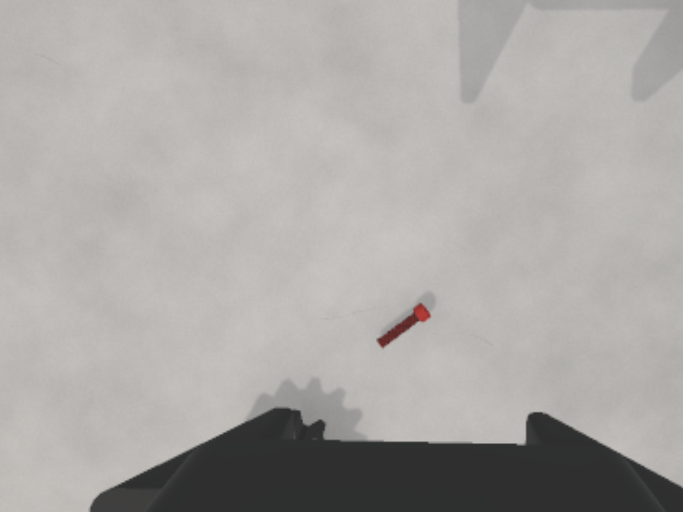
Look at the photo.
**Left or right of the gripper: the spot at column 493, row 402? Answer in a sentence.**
Relative to the gripper, the spot at column 493, row 402 is on the right.

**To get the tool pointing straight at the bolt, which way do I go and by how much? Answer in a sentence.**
For a straight-on approach to the bolt, shift the end effector 0.3 cm to the left and 0.3 cm up.

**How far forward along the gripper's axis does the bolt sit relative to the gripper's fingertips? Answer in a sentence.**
Ignoring sideways offset, the bolt is ahead of the fingertips along the gripper's pointing direction by 11.2 cm.

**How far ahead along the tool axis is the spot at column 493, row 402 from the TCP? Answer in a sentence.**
Measured along the approach axis, the fingertips are short of the spot at column 493, row 402 by 12.0 cm.

